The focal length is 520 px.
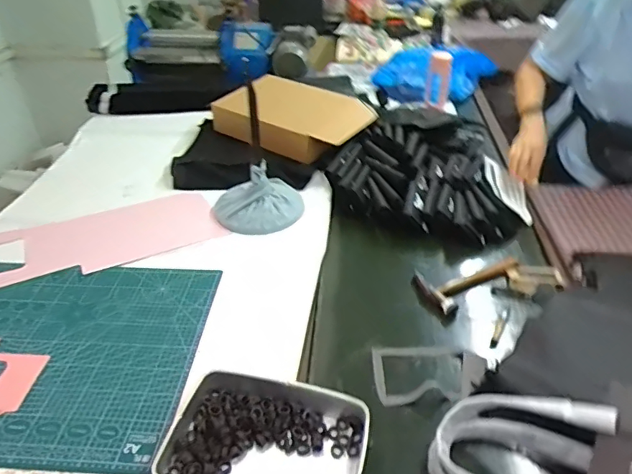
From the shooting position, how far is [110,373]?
841mm

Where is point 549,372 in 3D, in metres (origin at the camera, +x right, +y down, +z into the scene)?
(0.353, 0.204, 0.778)

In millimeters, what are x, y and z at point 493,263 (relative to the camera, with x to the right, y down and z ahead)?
(395, 60, 1151)

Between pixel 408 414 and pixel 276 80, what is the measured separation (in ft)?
3.47

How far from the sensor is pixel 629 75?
1.21 m

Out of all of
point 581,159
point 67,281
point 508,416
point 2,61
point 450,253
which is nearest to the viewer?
point 508,416

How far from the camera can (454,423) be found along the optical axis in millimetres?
766

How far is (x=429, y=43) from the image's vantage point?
7.599ft

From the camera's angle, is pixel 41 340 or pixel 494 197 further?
pixel 494 197

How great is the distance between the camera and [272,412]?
75.1cm

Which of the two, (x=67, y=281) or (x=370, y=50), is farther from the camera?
(x=370, y=50)

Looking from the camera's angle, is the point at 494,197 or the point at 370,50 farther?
the point at 370,50

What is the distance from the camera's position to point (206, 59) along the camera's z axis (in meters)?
1.83

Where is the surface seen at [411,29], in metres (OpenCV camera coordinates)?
(0.470, -1.016, 2.528)

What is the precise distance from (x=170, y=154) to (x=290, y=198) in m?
0.42

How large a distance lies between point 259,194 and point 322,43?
5.710 feet

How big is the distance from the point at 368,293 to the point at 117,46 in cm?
173.4

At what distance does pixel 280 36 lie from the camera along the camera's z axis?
1786 mm

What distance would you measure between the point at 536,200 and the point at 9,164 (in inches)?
79.62

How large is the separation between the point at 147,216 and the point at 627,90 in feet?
3.86

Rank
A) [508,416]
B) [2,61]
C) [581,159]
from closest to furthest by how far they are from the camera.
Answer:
[508,416] → [581,159] → [2,61]

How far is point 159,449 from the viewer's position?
715mm

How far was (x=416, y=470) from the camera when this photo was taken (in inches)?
28.91
